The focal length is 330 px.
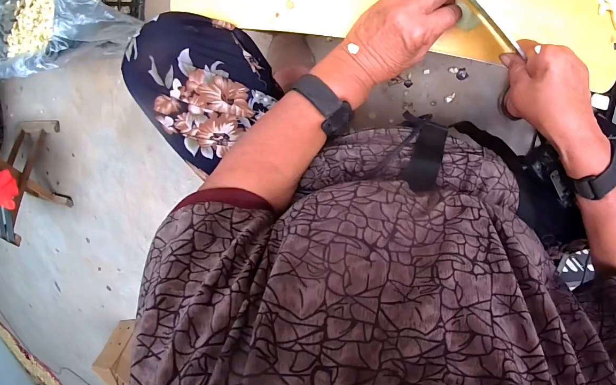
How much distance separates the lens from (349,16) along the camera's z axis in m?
0.316

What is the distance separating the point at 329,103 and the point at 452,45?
6.35 inches

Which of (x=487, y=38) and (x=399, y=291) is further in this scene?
(x=487, y=38)

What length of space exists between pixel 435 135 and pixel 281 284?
0.262 meters

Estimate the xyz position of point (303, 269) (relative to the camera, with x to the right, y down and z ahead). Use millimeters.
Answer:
(-4, 50, 214)

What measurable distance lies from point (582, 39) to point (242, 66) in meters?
0.421

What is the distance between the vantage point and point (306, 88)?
300mm

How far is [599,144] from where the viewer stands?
0.631 feet

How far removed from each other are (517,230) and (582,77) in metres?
0.154

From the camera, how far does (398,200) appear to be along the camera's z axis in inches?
9.81

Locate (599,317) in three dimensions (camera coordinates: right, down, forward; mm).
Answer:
(249, 128, 194)

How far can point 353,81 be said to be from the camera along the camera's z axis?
0.984 feet

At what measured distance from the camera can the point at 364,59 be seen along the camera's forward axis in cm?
29.5

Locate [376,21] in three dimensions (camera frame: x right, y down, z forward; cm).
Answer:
(5.7, -16.1, 27.6)

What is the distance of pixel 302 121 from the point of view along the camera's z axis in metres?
0.295

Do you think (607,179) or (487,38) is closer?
(607,179)

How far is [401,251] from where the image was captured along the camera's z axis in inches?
8.91

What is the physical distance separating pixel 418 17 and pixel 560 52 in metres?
0.131

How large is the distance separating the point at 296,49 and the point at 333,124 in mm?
351

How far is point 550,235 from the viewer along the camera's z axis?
320mm
